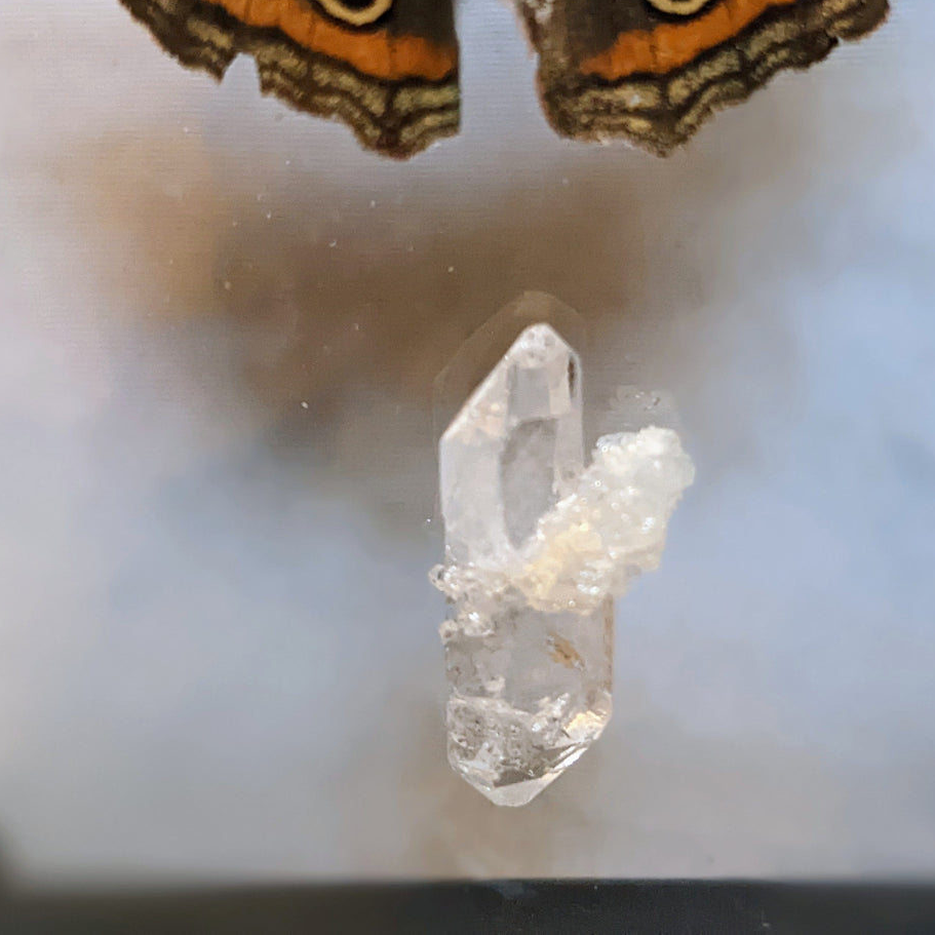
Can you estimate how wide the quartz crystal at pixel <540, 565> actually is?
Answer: ~0.9 cm
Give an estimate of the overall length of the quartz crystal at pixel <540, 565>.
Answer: ~2.1 cm
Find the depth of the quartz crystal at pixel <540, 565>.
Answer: ~5.0 cm
